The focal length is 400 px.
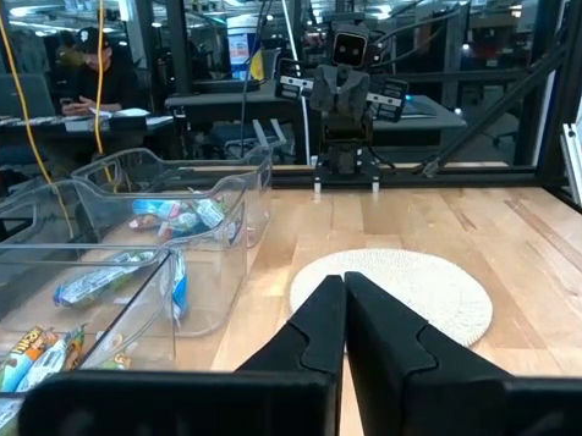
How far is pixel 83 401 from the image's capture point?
0.117 feet

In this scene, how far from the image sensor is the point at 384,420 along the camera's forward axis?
0.068 metres

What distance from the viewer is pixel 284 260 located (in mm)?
506

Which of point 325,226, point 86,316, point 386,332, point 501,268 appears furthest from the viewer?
point 325,226

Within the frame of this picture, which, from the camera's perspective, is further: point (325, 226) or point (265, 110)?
point (265, 110)

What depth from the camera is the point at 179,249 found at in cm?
33.4

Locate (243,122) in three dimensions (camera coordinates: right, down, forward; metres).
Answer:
(-0.124, -0.249, 1.038)

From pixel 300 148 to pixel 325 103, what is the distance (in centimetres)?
50.3

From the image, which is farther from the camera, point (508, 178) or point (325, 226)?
point (508, 178)

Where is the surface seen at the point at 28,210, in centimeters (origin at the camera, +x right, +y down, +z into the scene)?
(-30.3, -0.8, 45.3)

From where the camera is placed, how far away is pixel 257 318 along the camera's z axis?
39.6 centimetres

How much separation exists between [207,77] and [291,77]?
71.7 centimetres

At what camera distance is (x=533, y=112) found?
28.32 inches

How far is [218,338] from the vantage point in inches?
14.52

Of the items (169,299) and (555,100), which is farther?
(555,100)

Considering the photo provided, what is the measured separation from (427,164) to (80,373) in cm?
78.2

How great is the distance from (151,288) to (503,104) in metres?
0.685

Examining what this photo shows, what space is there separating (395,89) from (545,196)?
344mm

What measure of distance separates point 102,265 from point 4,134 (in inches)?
91.83

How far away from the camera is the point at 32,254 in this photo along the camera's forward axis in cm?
35.7

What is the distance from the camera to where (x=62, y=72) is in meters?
3.212

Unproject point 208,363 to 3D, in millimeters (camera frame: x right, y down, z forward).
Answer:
(-72, 126, 340)

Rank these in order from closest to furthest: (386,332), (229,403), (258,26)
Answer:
(229,403)
(386,332)
(258,26)
